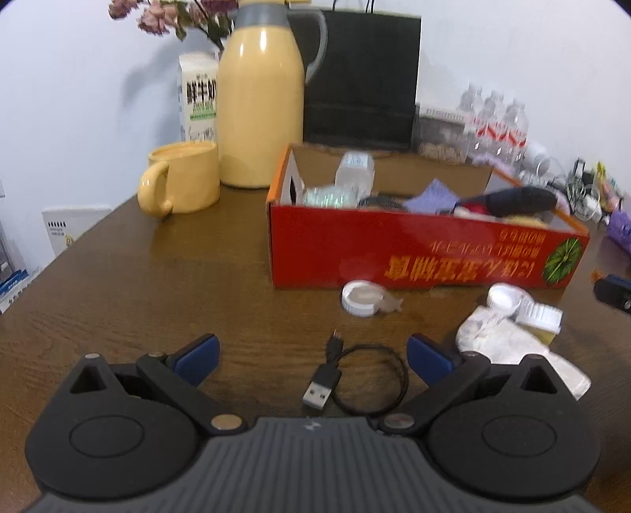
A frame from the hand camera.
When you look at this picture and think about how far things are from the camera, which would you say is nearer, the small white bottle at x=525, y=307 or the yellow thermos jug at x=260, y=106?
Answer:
The small white bottle
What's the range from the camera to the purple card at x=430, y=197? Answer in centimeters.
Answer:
Around 40.3 centimeters
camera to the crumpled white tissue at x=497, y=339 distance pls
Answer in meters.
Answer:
Around 0.154 meters
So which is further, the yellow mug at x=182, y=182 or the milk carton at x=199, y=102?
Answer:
The milk carton
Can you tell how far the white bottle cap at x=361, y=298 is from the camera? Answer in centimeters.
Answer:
Around 20.9 centimeters
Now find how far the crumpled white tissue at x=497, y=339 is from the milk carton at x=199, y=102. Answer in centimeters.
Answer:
Around 53.7 centimeters
